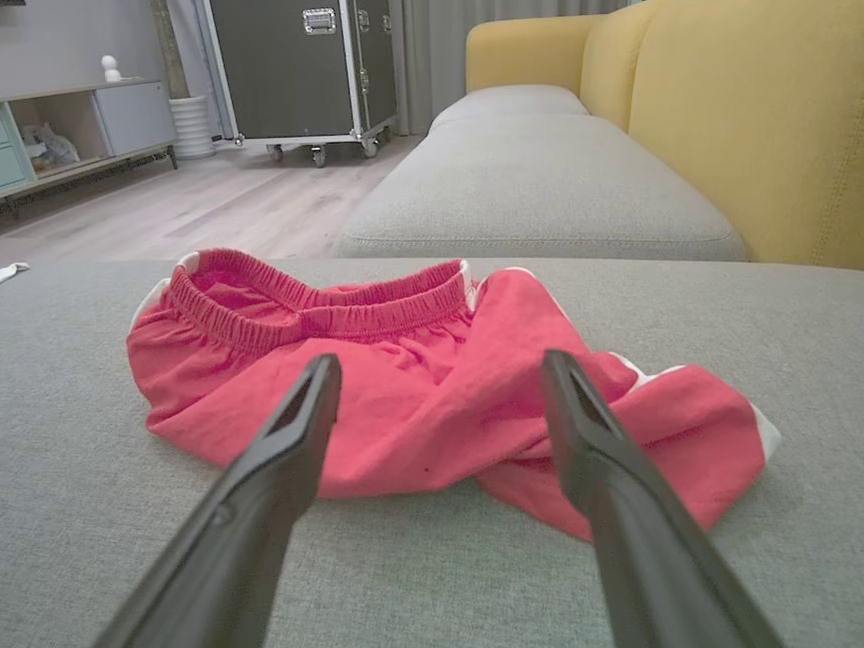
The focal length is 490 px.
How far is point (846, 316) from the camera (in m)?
0.340
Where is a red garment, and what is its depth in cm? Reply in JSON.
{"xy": [438, 339], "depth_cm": 26.8}
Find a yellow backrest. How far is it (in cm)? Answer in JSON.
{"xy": [852, 85], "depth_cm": 48.1}
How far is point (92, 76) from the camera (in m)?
2.643
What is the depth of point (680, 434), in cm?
20.2
